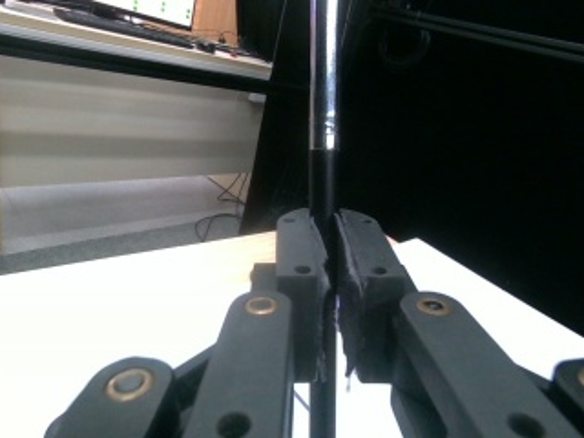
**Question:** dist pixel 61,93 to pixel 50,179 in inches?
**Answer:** 11.5

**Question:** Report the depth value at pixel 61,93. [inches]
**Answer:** 47.1

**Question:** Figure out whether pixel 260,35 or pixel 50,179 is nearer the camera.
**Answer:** pixel 50,179

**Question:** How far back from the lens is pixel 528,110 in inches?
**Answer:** 41.0

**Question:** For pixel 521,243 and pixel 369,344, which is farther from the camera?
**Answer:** pixel 521,243

